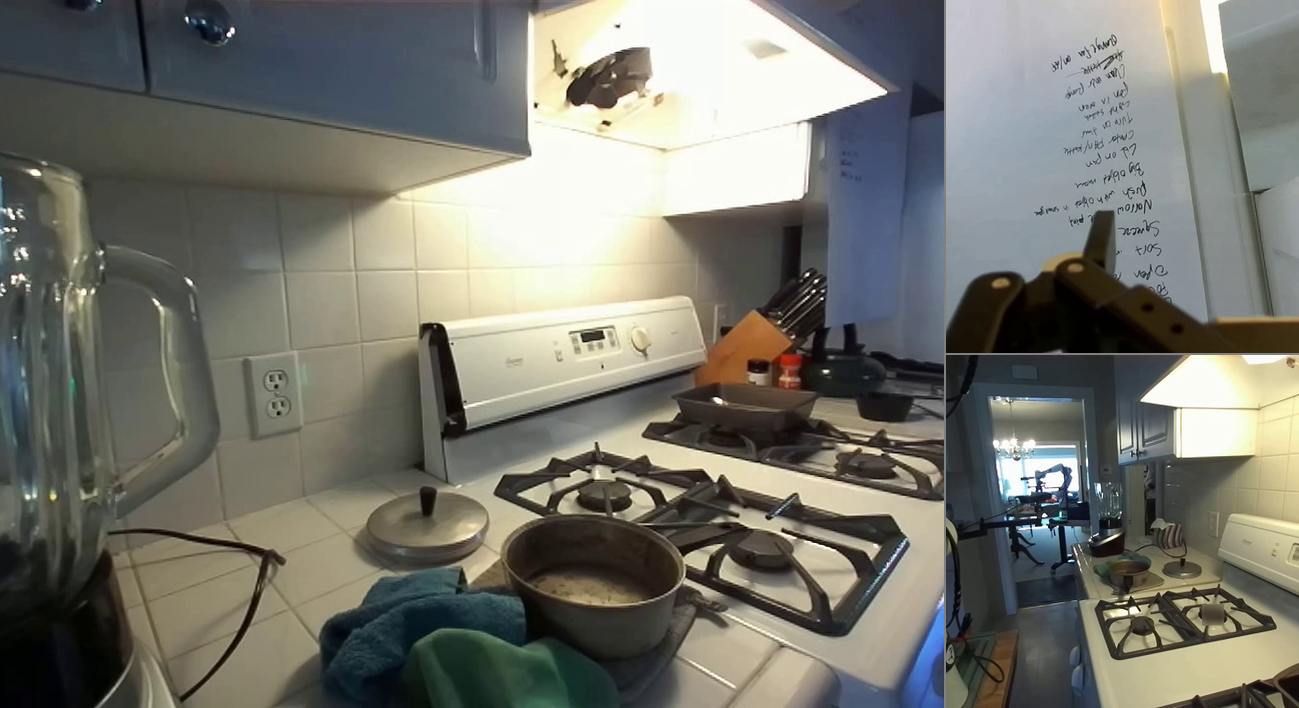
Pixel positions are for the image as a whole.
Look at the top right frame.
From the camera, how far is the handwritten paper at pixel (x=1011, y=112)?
~74.6 cm

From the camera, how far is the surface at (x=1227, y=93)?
~50.8 cm

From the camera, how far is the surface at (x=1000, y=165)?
~76.8 cm

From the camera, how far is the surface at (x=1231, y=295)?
~50.8 cm

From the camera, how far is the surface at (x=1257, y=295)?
~49.0 cm

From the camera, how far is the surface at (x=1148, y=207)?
~57.6 cm

